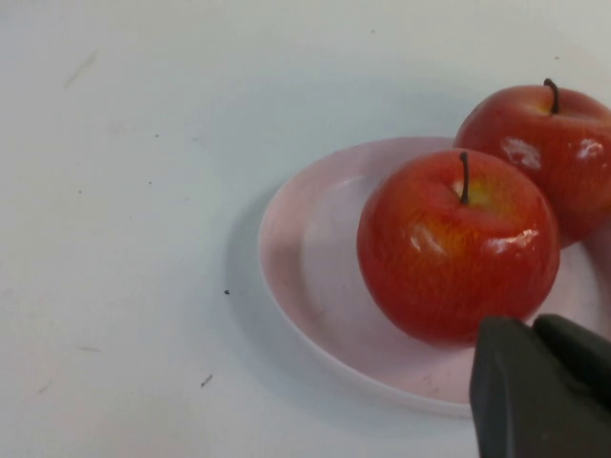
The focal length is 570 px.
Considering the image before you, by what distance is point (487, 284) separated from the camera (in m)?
0.200

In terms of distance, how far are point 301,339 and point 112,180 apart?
0.177 m

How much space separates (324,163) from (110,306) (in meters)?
0.137

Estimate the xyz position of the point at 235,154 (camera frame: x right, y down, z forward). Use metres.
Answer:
(-0.042, -0.053, 0.368)

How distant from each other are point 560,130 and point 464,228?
7.6 cm

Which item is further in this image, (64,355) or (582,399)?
(64,355)

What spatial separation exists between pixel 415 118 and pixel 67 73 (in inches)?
10.73

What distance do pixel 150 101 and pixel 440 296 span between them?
0.293 meters

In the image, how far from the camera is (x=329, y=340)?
25.5cm

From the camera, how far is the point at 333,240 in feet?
0.989

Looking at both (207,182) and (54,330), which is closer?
(54,330)

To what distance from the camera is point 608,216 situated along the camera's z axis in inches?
10.28

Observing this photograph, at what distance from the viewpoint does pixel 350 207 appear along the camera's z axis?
32.0 centimetres

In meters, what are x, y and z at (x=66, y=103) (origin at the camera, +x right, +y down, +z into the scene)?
(-0.170, -0.097, 0.421)

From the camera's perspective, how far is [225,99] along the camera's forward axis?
420 mm

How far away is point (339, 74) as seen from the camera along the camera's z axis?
445mm

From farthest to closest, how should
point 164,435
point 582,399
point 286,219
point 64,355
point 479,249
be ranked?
point 286,219
point 64,355
point 164,435
point 479,249
point 582,399

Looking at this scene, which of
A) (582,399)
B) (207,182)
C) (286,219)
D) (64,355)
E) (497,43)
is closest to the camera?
(582,399)

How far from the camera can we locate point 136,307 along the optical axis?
0.901ft

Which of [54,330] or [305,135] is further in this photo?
[305,135]

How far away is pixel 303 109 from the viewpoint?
407 millimetres

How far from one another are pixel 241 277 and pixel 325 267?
0.042m

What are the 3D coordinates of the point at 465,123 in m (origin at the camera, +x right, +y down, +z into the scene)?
(0.077, -0.054, 0.273)
